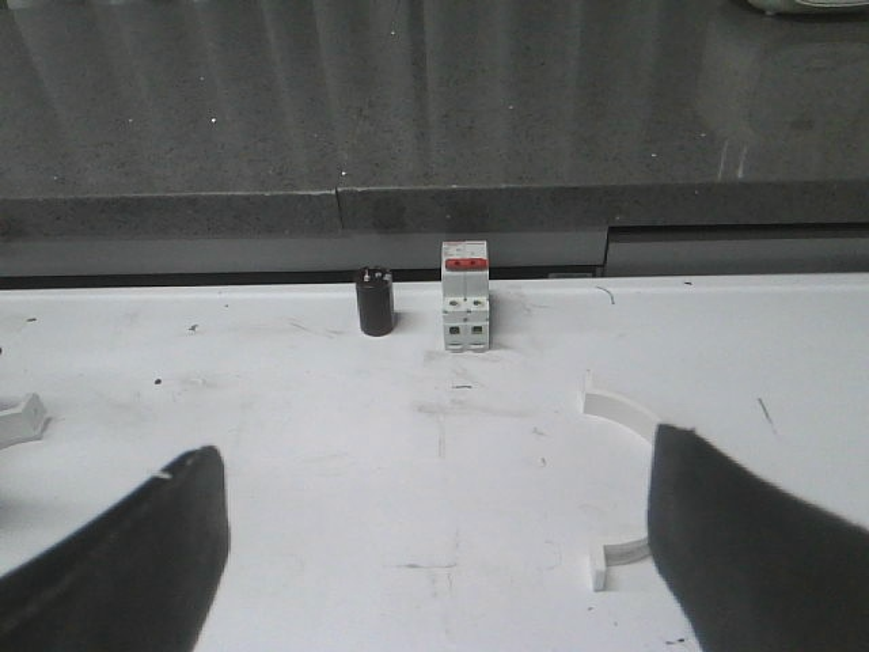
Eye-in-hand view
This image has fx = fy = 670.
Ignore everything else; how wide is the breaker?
3.4 centimetres

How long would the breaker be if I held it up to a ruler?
8.3 centimetres

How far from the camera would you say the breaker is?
49.7 centimetres

